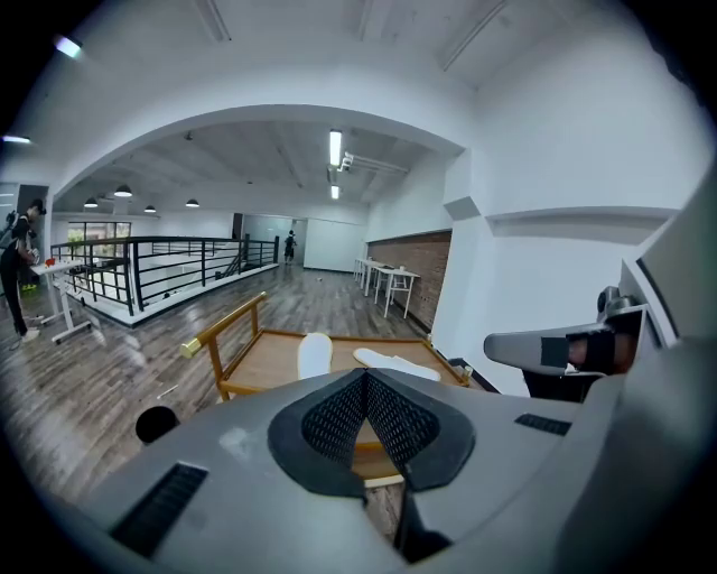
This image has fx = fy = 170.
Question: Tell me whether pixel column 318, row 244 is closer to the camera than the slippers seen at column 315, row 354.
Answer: No

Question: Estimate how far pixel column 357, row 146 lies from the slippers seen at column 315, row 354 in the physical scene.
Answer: Approximately 3.70 m

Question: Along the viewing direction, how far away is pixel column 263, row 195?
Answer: Approximately 4.73 m

